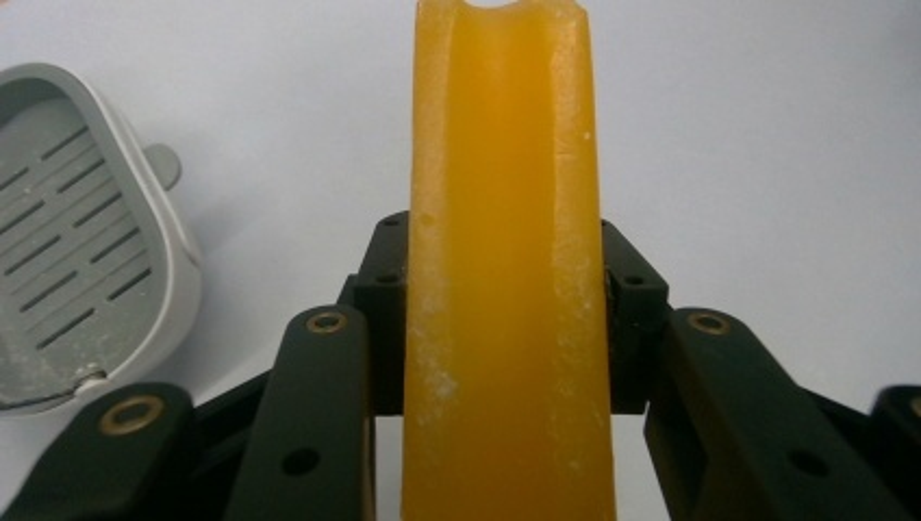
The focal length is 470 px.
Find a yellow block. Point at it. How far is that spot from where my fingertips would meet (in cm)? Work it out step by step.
Where the fingertips would meet: at (481, 240), depth ≈ 10.8 cm
Yellow block: at (507, 461), depth ≈ 7.1 cm
Ahead = object depth − fingertip depth = 7.1 − 10.8 = -3.7 cm
Right of the fingertips ≈ 0.2 cm
Down from the fingertips ≈ 3.5 cm
Distance = √(ahead² + right² + down²) = √((-3.7)² + 0.2² + 3.5²) = 5.1 cm
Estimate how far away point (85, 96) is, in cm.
16.9
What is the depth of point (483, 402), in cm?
7.3
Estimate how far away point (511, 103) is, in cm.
8.5
